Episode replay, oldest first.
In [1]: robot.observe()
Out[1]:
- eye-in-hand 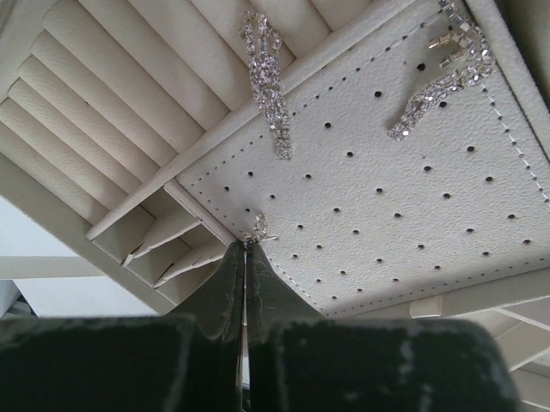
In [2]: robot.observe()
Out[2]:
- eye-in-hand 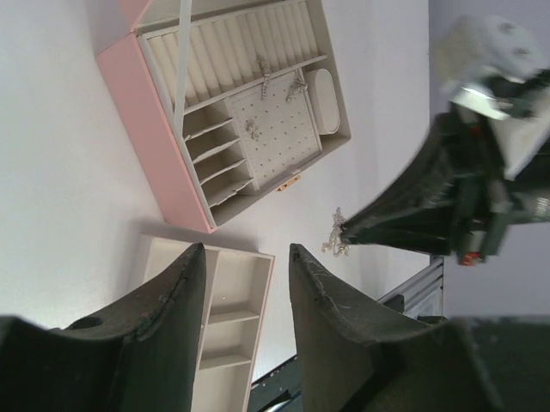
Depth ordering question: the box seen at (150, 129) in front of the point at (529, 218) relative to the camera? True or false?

False

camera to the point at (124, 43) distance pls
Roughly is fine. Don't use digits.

Two hundred seventy-seven millimetres

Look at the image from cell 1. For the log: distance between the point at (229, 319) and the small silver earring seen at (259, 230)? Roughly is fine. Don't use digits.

Seventy-four millimetres

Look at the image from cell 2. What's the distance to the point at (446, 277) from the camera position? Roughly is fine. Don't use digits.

Nine hundred fifteen millimetres

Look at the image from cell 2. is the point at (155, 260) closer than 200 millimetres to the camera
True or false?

False

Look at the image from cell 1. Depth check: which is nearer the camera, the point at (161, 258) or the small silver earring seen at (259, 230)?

The small silver earring seen at (259, 230)

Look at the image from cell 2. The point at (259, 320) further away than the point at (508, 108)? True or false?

True

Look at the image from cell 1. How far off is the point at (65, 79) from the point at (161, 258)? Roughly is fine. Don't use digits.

Ninety-nine millimetres

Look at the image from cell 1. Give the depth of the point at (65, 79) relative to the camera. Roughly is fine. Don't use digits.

One hundred twenty-five millimetres

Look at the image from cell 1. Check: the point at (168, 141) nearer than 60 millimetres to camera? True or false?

False

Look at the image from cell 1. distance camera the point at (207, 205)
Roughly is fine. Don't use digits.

One hundred forty-two millimetres

